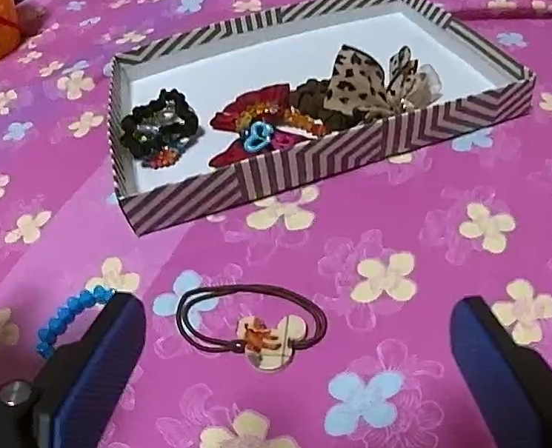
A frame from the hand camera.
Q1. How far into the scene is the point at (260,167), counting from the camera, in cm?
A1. Roughly 28.4 cm.

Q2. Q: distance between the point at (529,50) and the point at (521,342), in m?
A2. Best guess: 0.344 m.

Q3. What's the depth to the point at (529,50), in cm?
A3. 40.3 cm, roughly.

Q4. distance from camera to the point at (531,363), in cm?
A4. Its depth is about 8.3 cm.

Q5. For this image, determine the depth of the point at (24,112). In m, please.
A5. I'd say 0.440 m.

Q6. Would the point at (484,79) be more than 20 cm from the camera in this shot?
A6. yes

